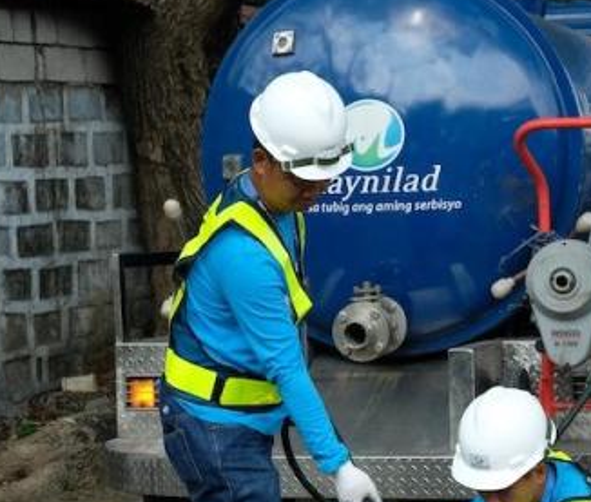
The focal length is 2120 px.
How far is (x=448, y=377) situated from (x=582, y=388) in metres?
0.47

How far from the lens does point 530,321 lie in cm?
782

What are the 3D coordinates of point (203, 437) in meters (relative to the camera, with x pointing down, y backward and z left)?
(0.51, -5.80, 0.25)

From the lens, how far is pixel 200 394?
5.83 m

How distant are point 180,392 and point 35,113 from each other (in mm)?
6255

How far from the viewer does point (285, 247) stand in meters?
5.79

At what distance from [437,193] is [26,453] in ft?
10.9

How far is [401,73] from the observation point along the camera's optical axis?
758 cm

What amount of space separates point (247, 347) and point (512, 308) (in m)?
2.13

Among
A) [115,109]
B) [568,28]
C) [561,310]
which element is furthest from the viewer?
[115,109]

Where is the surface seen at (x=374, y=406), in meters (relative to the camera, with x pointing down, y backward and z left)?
(0.57, -7.71, -0.29)

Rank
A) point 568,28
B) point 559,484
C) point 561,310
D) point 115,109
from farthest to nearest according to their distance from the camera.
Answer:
point 115,109 → point 568,28 → point 561,310 → point 559,484

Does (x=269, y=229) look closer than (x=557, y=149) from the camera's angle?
Yes

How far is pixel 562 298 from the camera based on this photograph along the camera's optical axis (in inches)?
283

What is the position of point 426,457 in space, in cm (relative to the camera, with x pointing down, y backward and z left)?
(71, -730, -45)

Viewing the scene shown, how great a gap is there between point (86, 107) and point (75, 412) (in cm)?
199

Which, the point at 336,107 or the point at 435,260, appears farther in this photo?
the point at 435,260

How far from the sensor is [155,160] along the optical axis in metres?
12.7

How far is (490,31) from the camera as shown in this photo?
7587 millimetres

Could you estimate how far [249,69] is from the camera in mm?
7914

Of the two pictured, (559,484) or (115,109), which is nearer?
(559,484)

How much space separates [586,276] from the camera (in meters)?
7.14

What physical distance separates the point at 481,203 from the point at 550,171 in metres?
0.27
